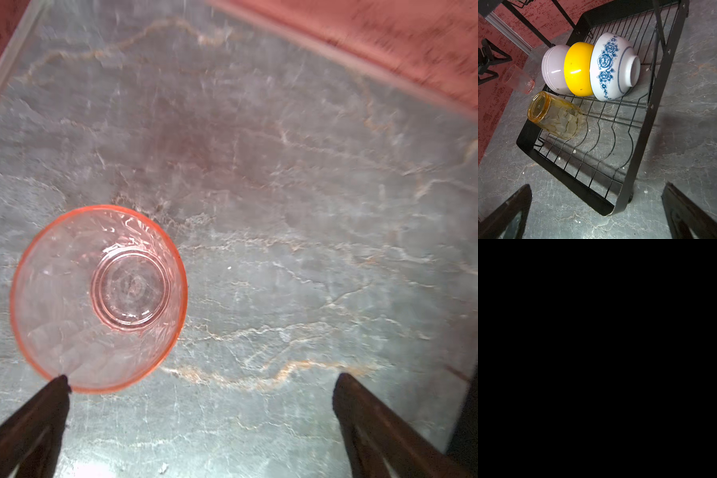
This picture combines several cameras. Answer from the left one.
- Fingertips to the pink tumbler located at x=97, y=297: how far? A rough figure will do.
- 15 cm
